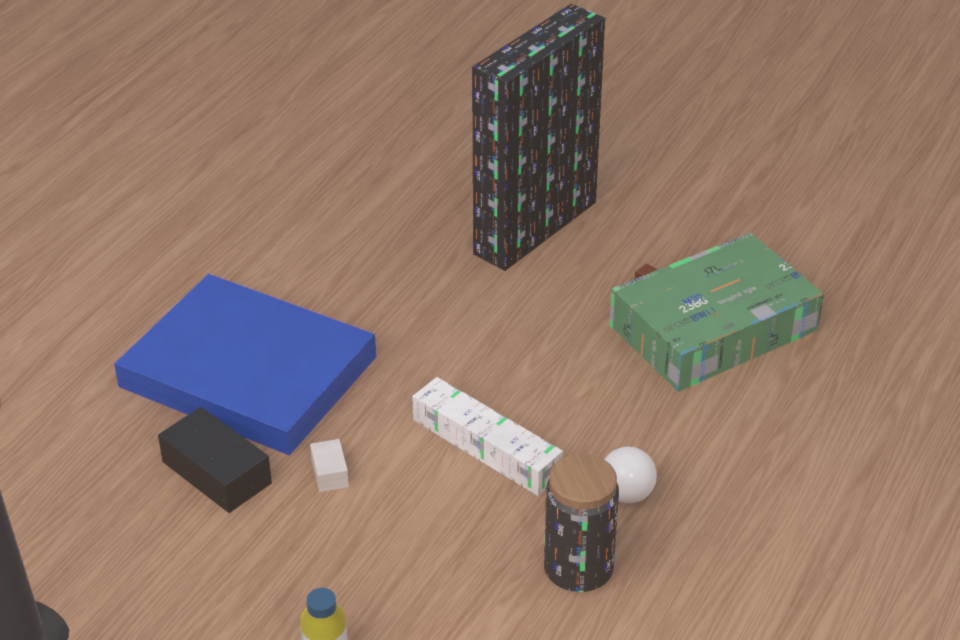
the block at pixel [329, 465] camera range ... 6.6 ft
lens-to-box at pixel [536, 134] distance ... 7.3 ft
distance the block at pixel [329, 465] to the box at pixel [536, 134] ... 1.7 ft
dist point [347, 353] to point [460, 120] ... 1.9 ft
